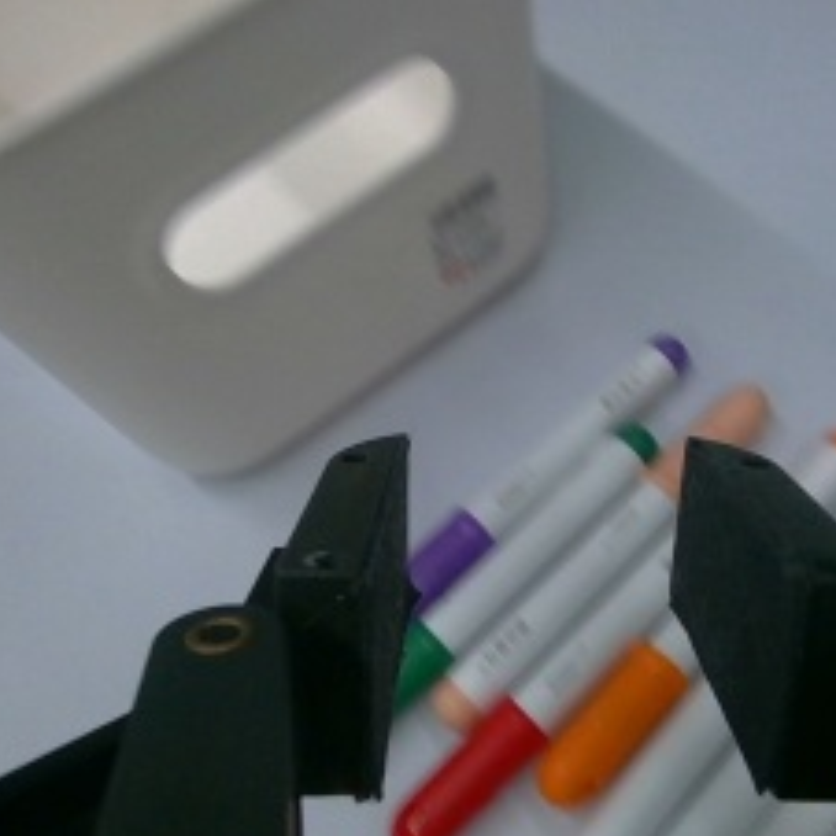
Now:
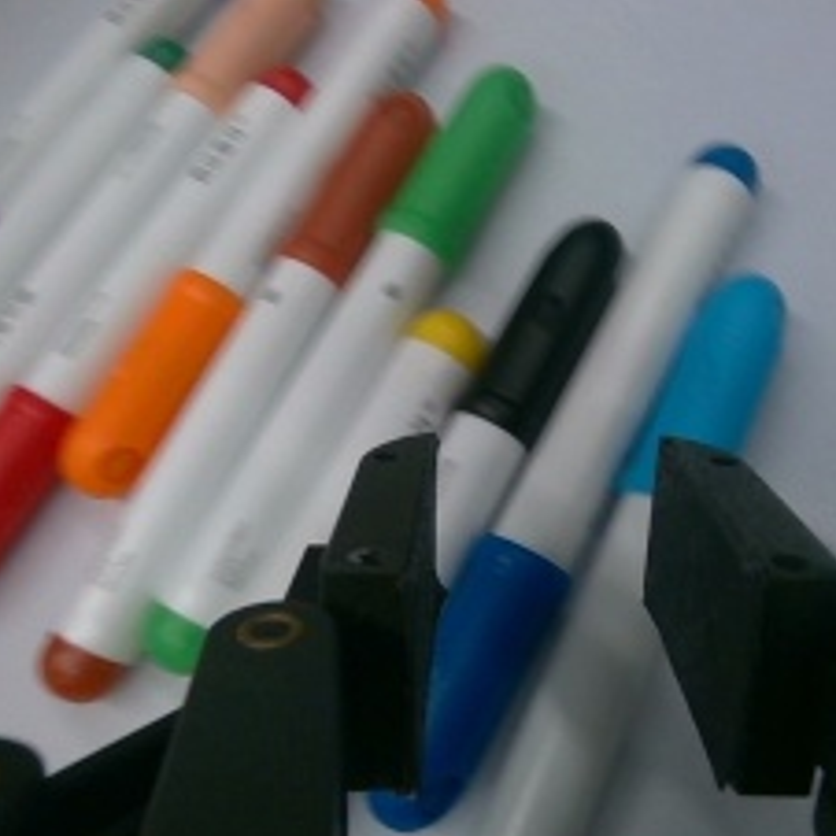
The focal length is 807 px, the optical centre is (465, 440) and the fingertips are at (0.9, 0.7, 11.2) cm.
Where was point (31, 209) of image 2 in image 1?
[525, 549]
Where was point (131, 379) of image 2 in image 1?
[594, 722]
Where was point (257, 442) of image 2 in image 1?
[686, 807]
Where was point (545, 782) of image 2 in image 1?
out of view
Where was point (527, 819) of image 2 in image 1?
out of view
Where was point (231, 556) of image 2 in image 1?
out of view
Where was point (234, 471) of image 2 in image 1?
[669, 829]
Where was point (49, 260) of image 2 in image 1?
[538, 598]
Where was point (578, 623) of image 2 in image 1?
out of view
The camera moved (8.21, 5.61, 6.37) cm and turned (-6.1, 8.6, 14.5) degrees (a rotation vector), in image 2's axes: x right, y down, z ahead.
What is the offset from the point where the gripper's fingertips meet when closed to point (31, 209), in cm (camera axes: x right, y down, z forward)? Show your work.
Match in image 1: (525, 549)
Lens distortion: small
With the camera's turn undone = (525, 549) rotated by (6.1, -8.6, -14.5) degrees = (419, 460)
Parallax in x = 419 - 31 = 388 px
Pixels from centre = 419 - 465 = -46 px
Depth = (focal length * move right - pixels from centre * move ahead) / parallax = (807 * 8.21 - (-46) * 6.37) / 388 = (6625.47 - (-293.02)) / 388 = 6918.49 / 388 = 17.8 cm
Right of the camera ~ -9.7 cm
Down from the camera ~ -5.2 cm
Offset = (right, down, depth) - fingertips = (-9.7, -5.2, 17.8) - (0.9, 0.7, 11.2) = (-10.6, -5.9, 6.6) cm
Between the fingers? no
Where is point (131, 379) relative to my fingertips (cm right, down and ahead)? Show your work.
Match in image 1: (594, 722)
Lens distortion: small
With the camera's turn undone = (594, 722) rotated by (6.1, -8.6, -14.5) degrees = (524, 601)
Parallax in x = 524 - 131 = 393 px
Pixels from centre = 524 - 465 = 59 px
Depth = (focal length * move right - pixels from centre * move ahead) / parallax = (807 * 8.21 - 59 * 6.37) / 393 = (6625.47 - 375.83) / 393 = 6249.64 / 393 = 15.9 cm
Right of the camera = (x - centre x) * depth / focal length = (131 - 465) * 15.9 / 807 = -6.6 cm
Down from the camera = (y - centre y) * depth / focal length = (379 - 440) * 15.9 / 807 = -1.2 cm
Offset = (right, down, depth) - fingertips = (-6.6, -1.2, 15.9) - (0.9, 0.7, 11.2) = (-7.5, -1.9, 4.7) cm
Between the fingers? no
